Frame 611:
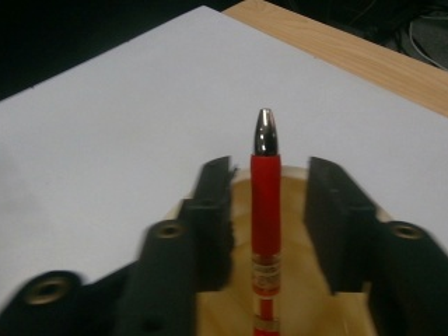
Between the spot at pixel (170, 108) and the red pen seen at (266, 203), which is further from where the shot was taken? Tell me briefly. The spot at pixel (170, 108), by depth.
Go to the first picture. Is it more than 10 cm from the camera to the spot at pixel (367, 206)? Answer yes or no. No
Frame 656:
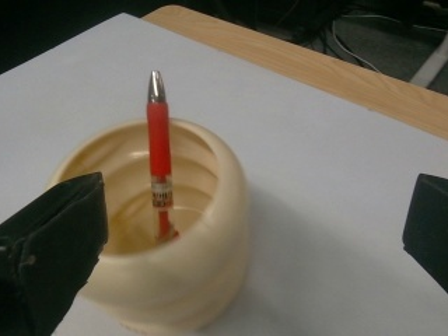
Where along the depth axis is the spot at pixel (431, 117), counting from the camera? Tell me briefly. I'd say 32.6 cm.
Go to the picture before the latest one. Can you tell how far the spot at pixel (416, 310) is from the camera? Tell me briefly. Its depth is about 5.0 cm.
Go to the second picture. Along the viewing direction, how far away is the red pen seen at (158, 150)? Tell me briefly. Looks like 16.0 cm.
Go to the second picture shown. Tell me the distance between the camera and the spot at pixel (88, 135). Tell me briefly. 30.8 cm, roughly.
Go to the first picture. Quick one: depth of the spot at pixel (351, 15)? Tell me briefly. 131.5 cm from the camera.
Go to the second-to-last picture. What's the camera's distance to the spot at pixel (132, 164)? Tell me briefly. Maybe 26.4 cm.
